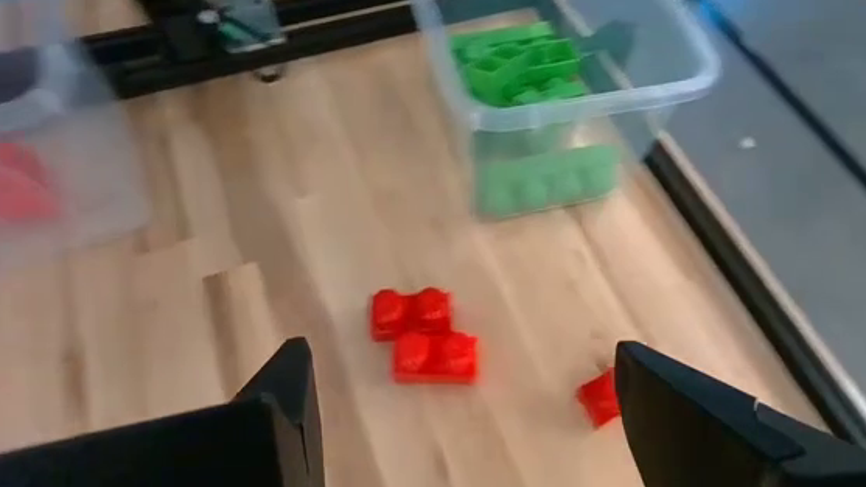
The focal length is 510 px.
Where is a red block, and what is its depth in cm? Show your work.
Position in the image: (594, 395)
Opposite edges: (591, 379), (613, 415)
Size in pixels = √((613 − 591)² + (415 − 379)²) = 42 px
Actual size ≈ 2.8 cm
Distance from the camera = focal length × actual size / size in pixels = 510 × 2.8 / 42 = 34.0 cm
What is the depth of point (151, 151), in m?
0.457
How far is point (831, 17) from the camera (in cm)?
201.2
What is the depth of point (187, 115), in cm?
47.8
